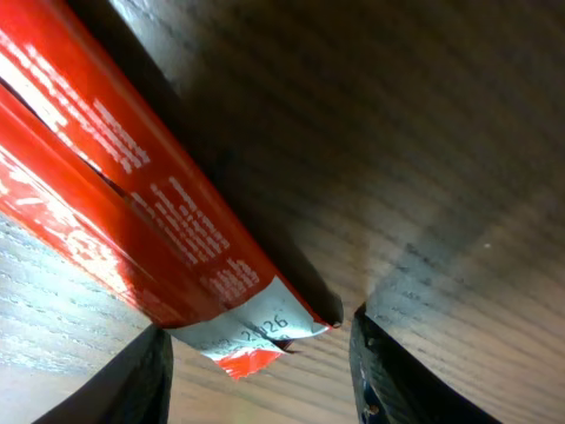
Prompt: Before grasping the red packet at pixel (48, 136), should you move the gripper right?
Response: no

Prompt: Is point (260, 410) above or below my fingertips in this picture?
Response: below

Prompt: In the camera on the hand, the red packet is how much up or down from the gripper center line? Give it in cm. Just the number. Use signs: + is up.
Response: 5.9

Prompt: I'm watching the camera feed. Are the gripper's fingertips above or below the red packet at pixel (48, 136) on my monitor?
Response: below

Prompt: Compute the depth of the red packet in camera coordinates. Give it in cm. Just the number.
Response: 5.1

